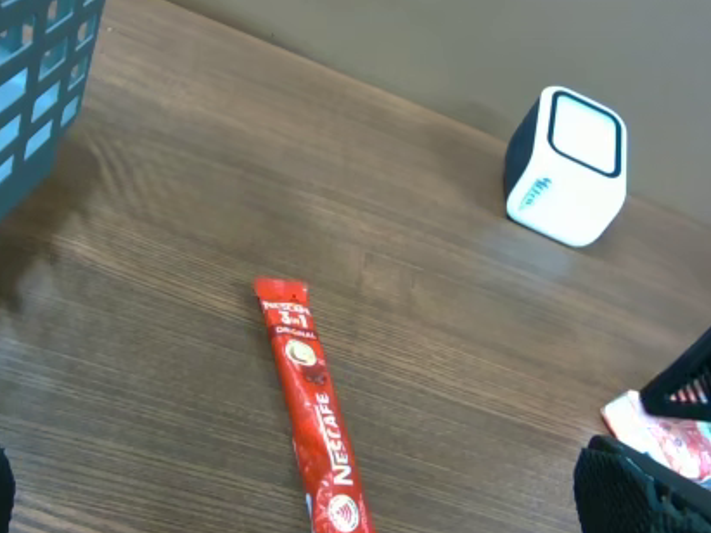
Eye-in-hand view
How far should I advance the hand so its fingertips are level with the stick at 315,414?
Around 0.139 m

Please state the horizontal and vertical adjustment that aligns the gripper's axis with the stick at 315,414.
0.007 m right and 0.107 m down

